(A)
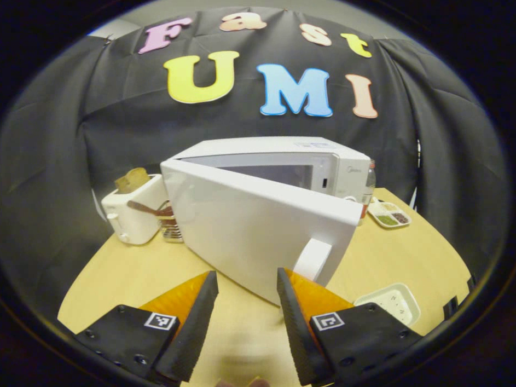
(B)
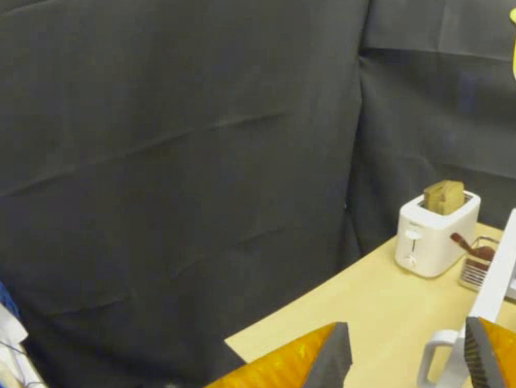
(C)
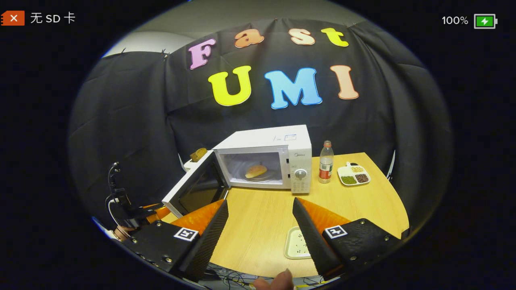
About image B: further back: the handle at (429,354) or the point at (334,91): The point at (334,91)
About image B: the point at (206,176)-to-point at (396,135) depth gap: 138 millimetres
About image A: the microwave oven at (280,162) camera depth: 327 millimetres
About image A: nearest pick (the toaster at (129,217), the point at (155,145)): The toaster at (129,217)
